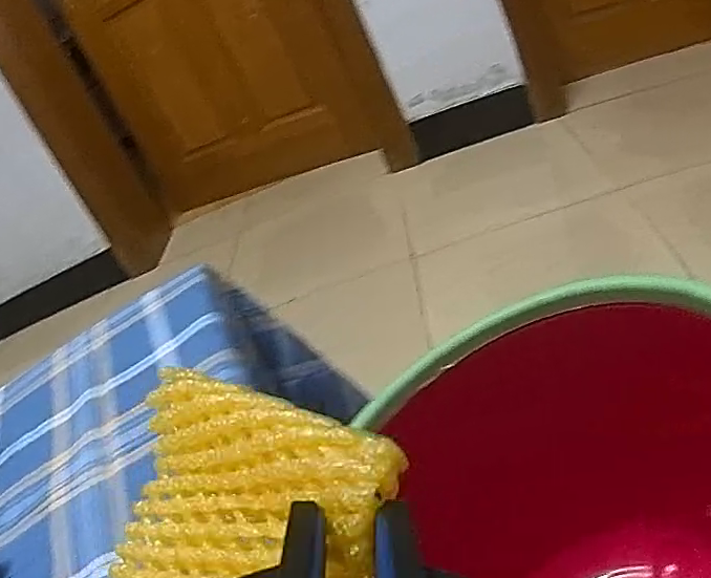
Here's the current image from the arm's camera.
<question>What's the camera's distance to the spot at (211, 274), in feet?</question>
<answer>approx. 1.6 ft</answer>
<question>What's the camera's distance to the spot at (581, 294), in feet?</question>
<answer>approx. 1.0 ft</answer>
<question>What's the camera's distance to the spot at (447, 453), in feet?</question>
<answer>approx. 1.2 ft</answer>
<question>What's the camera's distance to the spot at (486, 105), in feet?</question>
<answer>approx. 5.7 ft</answer>
